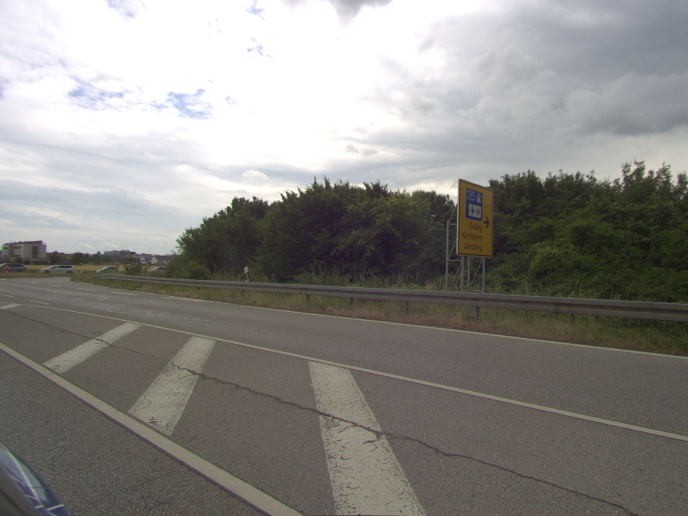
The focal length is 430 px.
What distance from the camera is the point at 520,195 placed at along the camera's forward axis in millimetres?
22623

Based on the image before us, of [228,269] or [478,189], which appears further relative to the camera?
[228,269]

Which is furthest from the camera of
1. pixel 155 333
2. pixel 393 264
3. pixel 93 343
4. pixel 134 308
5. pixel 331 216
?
pixel 331 216

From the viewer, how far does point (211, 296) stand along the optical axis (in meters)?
17.7

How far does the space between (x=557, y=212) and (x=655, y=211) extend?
15.0ft

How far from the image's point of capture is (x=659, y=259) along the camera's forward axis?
52.3ft

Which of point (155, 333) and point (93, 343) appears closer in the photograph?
point (93, 343)

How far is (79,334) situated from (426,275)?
50.4 ft

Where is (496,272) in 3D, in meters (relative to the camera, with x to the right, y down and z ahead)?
(6.48, 0.62, 18.03)

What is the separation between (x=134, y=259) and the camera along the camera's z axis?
117 feet

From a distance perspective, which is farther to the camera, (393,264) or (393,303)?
(393,264)

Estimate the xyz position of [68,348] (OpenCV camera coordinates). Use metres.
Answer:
(-4.81, 1.54, 7.69)

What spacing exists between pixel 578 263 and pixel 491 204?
266 inches

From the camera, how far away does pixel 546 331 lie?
8.23m

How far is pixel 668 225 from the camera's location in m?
16.5

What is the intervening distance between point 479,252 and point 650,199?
11737 mm

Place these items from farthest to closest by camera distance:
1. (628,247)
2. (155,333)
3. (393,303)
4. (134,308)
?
1. (628,247)
2. (134,308)
3. (393,303)
4. (155,333)

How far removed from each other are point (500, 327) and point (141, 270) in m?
32.5

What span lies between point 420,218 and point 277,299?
36.5 feet

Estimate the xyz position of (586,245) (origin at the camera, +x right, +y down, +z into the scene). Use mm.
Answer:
(10139, -507, 17537)

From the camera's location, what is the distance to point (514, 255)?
18974mm

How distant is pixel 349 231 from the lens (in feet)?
79.2

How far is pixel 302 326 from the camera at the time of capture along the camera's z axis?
10.1 meters
